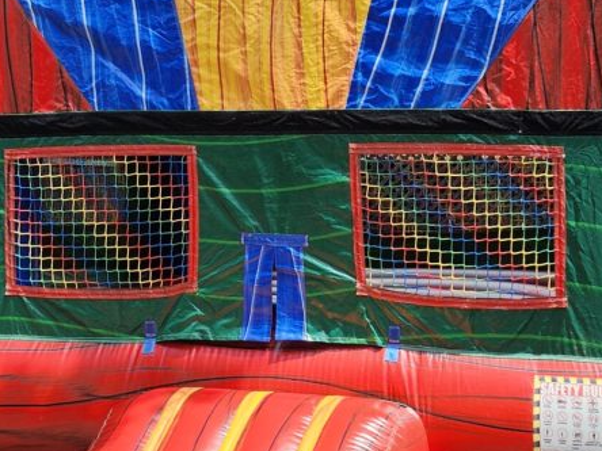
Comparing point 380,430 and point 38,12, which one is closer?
point 380,430

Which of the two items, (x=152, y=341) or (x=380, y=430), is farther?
(x=152, y=341)

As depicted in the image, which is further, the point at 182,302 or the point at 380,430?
the point at 182,302

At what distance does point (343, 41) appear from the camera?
4.78 meters

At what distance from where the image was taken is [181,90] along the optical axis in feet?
16.4

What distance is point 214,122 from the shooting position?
4950 mm

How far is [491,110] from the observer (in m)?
4.61

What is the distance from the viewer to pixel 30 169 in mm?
5275

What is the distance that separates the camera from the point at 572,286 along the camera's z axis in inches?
179

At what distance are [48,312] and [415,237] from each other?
178 cm

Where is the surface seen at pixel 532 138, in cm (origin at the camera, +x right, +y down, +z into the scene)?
(97, -36, 458)

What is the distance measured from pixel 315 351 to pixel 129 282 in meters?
0.94

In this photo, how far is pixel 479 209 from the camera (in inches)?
183

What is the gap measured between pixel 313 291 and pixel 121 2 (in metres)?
1.60

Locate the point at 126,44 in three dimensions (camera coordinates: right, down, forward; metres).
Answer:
(-0.80, -0.84, 5.09)

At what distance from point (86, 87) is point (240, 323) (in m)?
1.31

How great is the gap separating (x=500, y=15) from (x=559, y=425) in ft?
5.62

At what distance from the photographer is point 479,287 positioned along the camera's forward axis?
4658mm

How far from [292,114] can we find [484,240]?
1.00 m

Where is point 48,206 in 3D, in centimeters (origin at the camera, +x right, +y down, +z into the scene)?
(-118, -9, 526)

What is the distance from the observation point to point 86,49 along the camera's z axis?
5144mm
